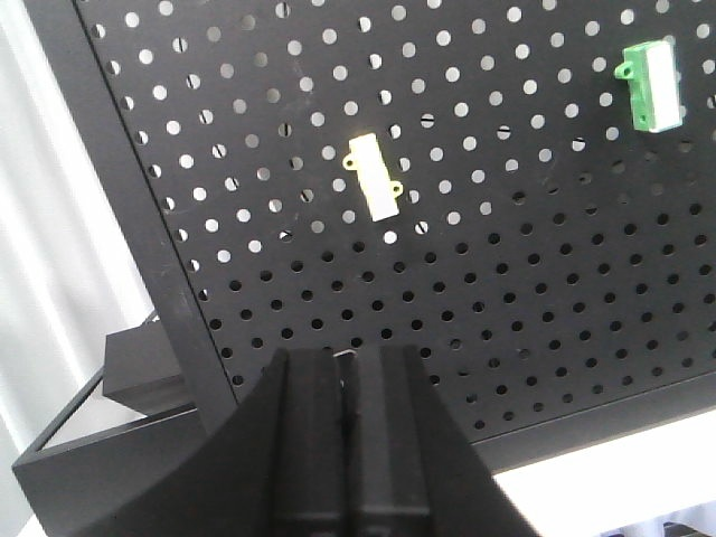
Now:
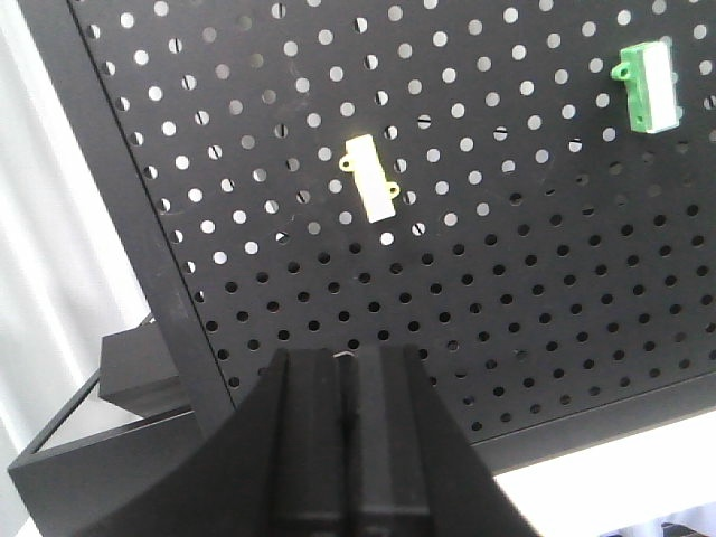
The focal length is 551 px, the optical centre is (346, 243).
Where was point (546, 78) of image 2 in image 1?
[549, 77]
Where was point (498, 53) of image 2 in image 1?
[501, 52]
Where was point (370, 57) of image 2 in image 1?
[374, 56]
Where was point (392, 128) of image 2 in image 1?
[395, 127]
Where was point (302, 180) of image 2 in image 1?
[306, 179]
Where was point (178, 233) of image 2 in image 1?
[182, 231]
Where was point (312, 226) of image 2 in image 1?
[316, 225]
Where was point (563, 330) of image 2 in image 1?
[566, 329]
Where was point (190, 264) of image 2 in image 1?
[194, 262]
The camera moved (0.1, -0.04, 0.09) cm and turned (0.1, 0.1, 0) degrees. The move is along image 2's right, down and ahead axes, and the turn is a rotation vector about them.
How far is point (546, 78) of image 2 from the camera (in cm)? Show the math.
Same point in image 1: (549, 77)
Lens distortion: small
Corrected for the turn = (549, 77) rotated by (-0.1, -0.1, 0) degrees = (548, 78)
Disparity in x = 548 − 546 = 2 px, too small to triangulate
Depth by eye ≈ 24.5 cm
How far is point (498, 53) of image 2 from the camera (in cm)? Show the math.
Same point in image 1: (501, 52)
Lens distortion: small
Corrected for the turn = (501, 52) rotated by (-0.1, -0.1, 0) degrees = (500, 53)
Disparity in x = 500 − 498 = 2 px, too small to triangulate
Depth by eye ≈ 24.2 cm
